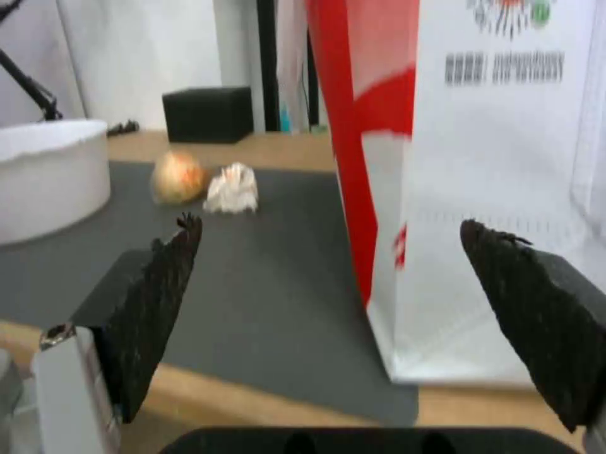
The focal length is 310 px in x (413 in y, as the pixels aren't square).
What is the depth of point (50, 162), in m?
0.405
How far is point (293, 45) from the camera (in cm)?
26.4
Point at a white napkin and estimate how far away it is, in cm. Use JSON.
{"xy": [232, 190], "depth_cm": 48.1}
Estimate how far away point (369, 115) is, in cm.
19.9
